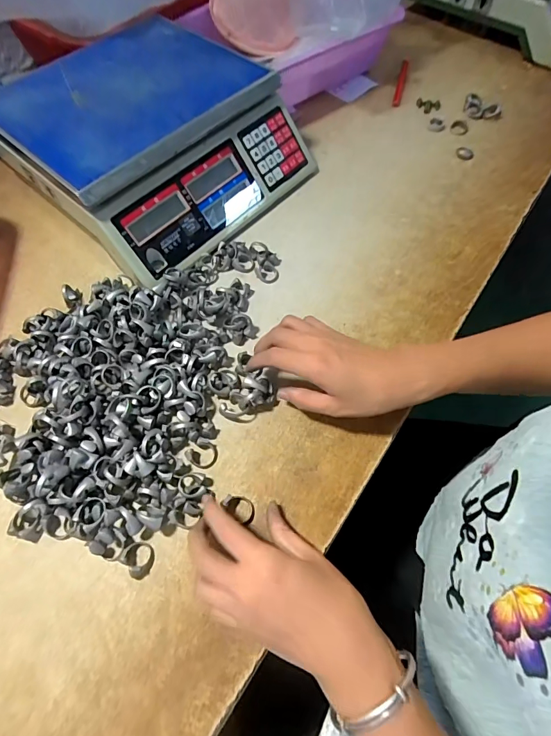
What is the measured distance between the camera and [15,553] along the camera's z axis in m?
0.322

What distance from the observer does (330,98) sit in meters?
0.645

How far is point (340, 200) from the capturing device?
0.509 metres

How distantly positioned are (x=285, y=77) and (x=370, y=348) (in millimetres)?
446

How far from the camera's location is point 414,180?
0.531m

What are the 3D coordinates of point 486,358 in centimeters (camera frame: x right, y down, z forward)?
(16.9, -0.9, 33.5)

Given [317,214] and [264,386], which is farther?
[317,214]

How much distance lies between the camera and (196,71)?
449 millimetres

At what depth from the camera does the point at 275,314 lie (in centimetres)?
43.5

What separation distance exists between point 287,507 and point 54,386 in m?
0.236

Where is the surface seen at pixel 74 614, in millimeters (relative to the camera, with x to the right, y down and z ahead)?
(-150, 182, 308)

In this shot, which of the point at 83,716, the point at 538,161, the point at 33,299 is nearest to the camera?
the point at 83,716

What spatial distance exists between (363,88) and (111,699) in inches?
32.47

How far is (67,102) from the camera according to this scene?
0.436 metres

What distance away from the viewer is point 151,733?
11.02 inches

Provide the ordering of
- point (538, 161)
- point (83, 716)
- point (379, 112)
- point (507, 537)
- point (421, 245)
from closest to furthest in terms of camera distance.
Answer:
point (507, 537) < point (83, 716) < point (421, 245) < point (538, 161) < point (379, 112)

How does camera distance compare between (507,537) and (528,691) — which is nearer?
(528,691)

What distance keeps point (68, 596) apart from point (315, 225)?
1.441 feet

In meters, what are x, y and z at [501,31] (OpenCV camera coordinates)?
(0.373, -0.557, 0.657)

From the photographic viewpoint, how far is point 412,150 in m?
0.557

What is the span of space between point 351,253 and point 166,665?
417mm

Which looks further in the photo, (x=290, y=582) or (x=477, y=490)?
(x=477, y=490)

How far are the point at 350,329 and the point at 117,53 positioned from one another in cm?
44.4
